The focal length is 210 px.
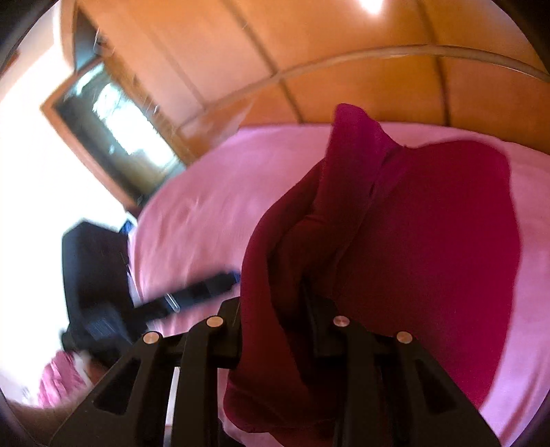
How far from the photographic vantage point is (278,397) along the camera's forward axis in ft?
0.20

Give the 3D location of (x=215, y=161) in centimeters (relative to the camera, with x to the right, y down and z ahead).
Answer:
(-18.4, -21.7, 61.2)

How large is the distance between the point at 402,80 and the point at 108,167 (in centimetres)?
337.2

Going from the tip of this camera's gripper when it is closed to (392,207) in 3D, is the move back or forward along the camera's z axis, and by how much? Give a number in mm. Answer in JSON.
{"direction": "forward", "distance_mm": 25}

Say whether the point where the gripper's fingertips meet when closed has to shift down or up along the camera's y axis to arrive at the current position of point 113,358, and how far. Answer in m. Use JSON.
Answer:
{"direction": "down", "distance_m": 0.083}

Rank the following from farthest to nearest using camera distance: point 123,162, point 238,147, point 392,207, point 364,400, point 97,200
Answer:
point 123,162
point 97,200
point 238,147
point 392,207
point 364,400

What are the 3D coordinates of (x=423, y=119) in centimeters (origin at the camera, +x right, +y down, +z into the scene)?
(30.8, -23.3, 31.5)

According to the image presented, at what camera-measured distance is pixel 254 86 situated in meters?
0.49

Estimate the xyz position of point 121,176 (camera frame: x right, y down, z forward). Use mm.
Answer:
(-2286, -812, 2463)

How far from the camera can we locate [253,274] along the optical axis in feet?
0.30

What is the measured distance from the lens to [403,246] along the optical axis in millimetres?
135

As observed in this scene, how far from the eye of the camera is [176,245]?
436 mm

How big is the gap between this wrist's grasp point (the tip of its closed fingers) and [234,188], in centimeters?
39.0

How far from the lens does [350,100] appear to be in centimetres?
39.0

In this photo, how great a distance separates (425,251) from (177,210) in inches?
21.16

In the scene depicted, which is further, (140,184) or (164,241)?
(140,184)

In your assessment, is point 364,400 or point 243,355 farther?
point 243,355

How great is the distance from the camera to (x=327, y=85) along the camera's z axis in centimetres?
38.6

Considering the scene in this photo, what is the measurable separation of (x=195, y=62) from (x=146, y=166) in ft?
9.26

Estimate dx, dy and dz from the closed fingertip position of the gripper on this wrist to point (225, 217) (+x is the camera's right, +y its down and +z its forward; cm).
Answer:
(-10.3, -6.6, 29.8)

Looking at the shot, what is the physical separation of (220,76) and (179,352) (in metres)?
0.69

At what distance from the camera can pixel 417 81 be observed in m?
0.25

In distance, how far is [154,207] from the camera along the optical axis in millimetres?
579

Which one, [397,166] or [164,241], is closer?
[397,166]

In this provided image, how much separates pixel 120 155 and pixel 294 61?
3.19m

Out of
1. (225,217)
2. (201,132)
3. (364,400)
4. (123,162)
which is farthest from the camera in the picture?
(123,162)

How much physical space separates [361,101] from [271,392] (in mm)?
503
